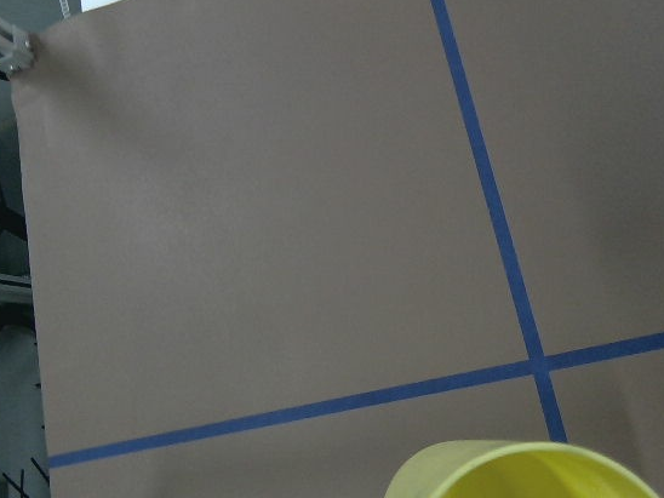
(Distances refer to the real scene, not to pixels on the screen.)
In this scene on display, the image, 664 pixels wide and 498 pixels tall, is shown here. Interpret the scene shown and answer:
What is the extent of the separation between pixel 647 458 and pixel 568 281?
4.65 inches

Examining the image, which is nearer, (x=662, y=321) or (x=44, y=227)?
(x=662, y=321)

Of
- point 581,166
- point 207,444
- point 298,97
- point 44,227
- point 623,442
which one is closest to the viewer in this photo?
point 623,442

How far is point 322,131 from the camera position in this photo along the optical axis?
0.444 m

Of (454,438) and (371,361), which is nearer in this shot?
(454,438)

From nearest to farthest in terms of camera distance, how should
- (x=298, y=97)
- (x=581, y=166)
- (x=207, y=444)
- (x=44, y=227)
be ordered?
(x=581, y=166), (x=207, y=444), (x=298, y=97), (x=44, y=227)

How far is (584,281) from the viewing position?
0.365 metres

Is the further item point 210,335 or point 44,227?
point 44,227

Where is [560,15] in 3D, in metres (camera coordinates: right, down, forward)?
(0.163, -0.167, 0.403)

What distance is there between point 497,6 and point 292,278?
0.253m

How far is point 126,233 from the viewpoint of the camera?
0.484m

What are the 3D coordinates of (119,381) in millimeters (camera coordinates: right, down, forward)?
(-173, 107, 460)

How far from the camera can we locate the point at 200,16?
1.645ft

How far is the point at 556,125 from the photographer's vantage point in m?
0.389

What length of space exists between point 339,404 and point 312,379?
0.089ft

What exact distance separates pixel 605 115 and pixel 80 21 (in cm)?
46.8

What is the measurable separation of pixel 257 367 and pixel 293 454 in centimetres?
6.9

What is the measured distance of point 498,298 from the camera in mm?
380

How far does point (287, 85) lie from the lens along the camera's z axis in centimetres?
46.2

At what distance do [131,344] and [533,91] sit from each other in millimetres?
366

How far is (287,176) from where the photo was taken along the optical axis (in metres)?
0.447

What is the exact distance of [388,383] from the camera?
1.288ft

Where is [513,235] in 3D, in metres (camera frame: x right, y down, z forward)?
(0.125, -0.009, 0.385)
